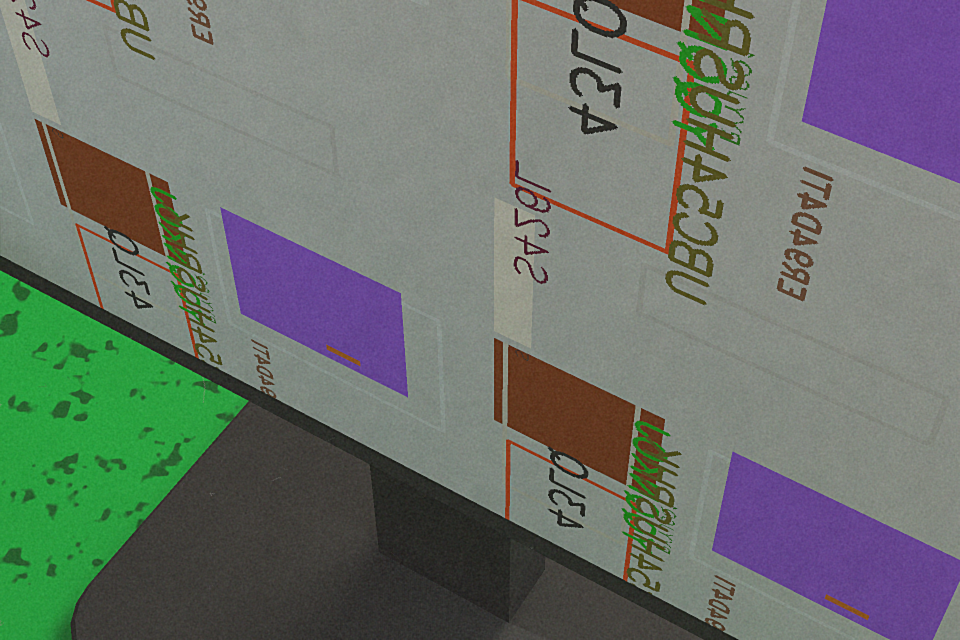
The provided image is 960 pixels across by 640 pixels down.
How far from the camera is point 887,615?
0.404 meters

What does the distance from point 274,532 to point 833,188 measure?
32.0cm

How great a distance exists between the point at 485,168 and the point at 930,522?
13.3cm

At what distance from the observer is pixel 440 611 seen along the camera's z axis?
0.556 meters

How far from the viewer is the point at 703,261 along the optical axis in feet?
1.142

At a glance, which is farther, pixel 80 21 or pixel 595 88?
pixel 80 21

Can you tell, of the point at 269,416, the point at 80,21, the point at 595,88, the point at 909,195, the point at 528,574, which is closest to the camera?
the point at 909,195

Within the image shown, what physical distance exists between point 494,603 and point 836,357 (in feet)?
0.767

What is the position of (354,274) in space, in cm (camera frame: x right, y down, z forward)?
(-3.4, -1.2, 43.1)

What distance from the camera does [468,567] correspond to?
540 millimetres

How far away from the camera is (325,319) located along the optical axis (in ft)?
1.496

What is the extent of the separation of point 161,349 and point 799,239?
10.61 inches

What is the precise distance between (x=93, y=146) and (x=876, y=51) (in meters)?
0.256

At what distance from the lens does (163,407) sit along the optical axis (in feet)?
2.051

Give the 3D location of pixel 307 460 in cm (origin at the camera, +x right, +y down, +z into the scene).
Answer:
(-6.5, 5.3, 59.7)

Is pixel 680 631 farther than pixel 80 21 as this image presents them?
Yes

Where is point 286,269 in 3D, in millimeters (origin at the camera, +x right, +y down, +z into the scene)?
(-55, -14, 449)

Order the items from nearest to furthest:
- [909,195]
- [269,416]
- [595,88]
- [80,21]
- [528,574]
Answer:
[909,195], [595,88], [80,21], [528,574], [269,416]

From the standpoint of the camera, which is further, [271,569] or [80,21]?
[271,569]

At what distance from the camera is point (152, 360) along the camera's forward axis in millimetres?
640

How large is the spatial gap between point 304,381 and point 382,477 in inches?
2.21

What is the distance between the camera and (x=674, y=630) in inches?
21.68

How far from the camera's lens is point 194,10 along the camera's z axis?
0.387 metres
